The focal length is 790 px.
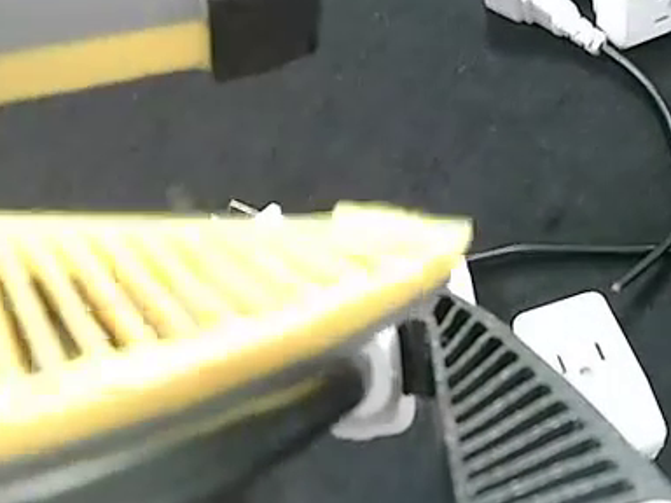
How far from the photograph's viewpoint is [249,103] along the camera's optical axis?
339mm

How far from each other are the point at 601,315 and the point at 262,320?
7.17 inches

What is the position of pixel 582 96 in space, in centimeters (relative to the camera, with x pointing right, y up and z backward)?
(9.7, 6.0, -30.0)

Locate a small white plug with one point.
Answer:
(371,392)

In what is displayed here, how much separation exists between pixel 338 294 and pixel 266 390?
0.036ft

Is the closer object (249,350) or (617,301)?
(249,350)

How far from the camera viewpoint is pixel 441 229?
0.282 ft

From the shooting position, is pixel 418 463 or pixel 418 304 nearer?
pixel 418 304

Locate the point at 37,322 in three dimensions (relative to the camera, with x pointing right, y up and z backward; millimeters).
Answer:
(-25, -6, -71)

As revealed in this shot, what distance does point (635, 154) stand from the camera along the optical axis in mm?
282

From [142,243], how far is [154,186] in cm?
25.5

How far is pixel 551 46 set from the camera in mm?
317

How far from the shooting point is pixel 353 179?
0.305 metres

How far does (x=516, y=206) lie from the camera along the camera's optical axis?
28.2cm

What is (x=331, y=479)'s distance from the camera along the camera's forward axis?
0.249m

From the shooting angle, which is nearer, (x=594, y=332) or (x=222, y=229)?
(x=222, y=229)

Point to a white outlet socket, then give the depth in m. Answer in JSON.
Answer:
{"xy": [598, 365], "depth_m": 0.226}

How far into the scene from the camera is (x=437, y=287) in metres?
0.083

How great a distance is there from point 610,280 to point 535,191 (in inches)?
1.73
